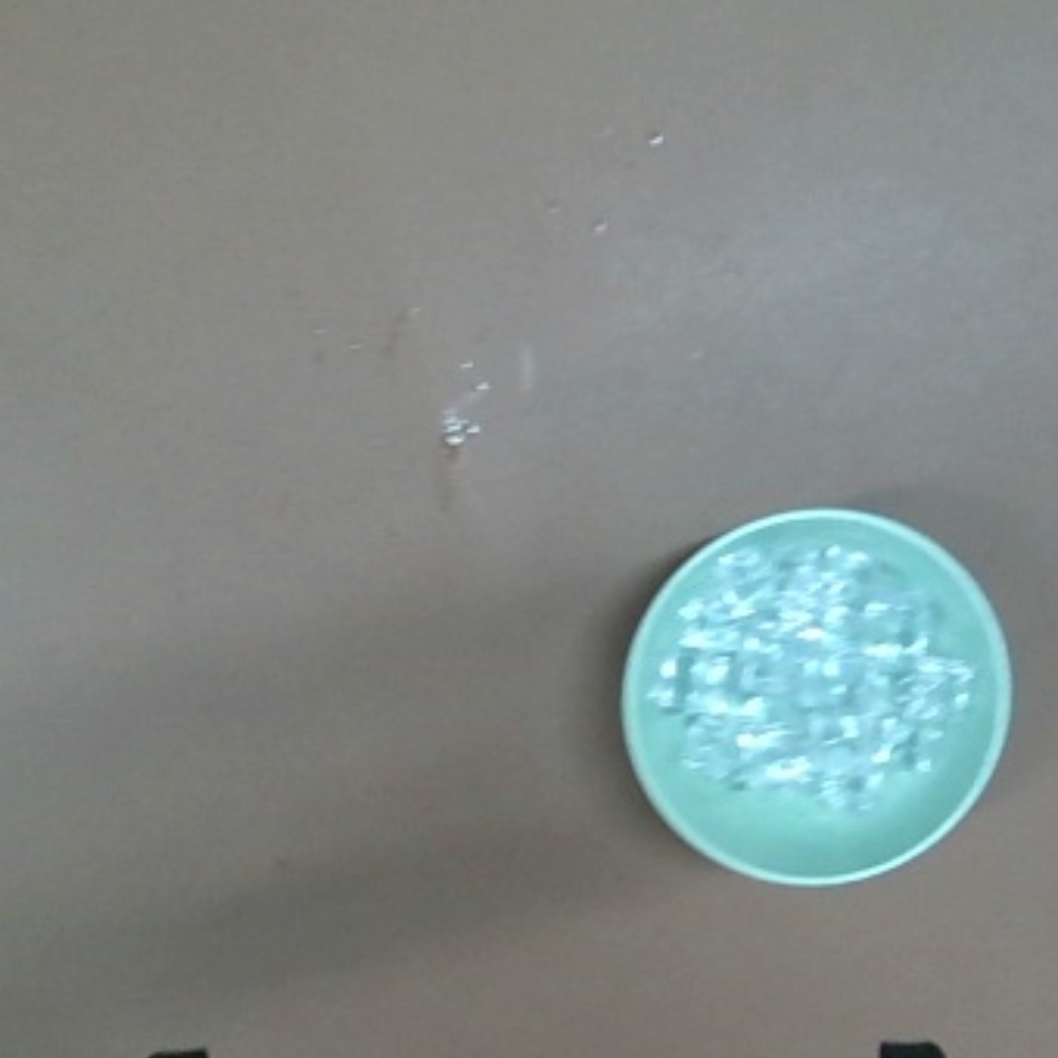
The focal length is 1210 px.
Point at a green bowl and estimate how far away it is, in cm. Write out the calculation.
Location: (776, 835)
Edge pixels: (623, 698), (1009, 698)
Size in the image = 1009 - 623 = 386 px
True size ≈ 13.8 cm
Distance from the camera = focal length * true size / size in the image = 1210 * 13.8 / 386 = 43.3 cm
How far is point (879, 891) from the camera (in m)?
0.49
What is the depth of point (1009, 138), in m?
0.44
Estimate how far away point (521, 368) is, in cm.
45.6
